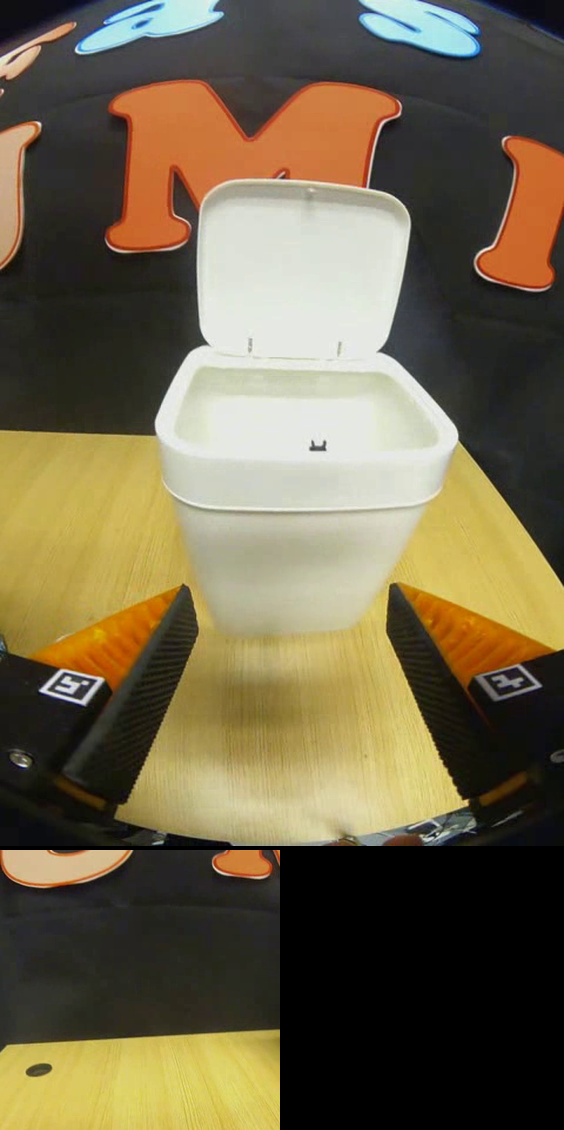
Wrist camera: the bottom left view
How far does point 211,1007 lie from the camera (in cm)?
59.3

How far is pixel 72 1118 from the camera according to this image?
34.8cm

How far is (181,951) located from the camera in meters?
0.54

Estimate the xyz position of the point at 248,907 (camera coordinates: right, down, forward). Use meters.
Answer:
(0.203, -0.195, 0.503)

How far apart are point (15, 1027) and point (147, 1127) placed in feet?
1.39

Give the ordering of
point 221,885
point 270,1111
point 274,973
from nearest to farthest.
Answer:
point 270,1111
point 221,885
point 274,973

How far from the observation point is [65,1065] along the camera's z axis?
0.51 m

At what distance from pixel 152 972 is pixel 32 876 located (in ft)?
1.07

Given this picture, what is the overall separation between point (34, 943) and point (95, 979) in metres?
0.15

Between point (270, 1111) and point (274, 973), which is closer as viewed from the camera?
point (270, 1111)

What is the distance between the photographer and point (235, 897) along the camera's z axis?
495mm

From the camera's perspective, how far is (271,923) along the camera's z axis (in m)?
0.52

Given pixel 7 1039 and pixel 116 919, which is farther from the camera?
pixel 7 1039

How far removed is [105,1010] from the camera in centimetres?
59.6

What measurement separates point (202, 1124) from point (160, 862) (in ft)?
1.62

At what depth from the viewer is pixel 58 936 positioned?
52.7 cm

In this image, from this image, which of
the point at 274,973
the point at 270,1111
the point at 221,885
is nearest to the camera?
the point at 270,1111

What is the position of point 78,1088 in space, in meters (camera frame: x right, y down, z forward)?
(-0.108, 0.182, 0.431)

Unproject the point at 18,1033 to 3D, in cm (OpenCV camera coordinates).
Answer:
(-28.9, 10.3, 60.6)

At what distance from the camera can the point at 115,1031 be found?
616mm

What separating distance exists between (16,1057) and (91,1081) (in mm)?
218

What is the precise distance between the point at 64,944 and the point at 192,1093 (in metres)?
0.39

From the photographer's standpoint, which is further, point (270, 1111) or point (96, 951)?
point (96, 951)
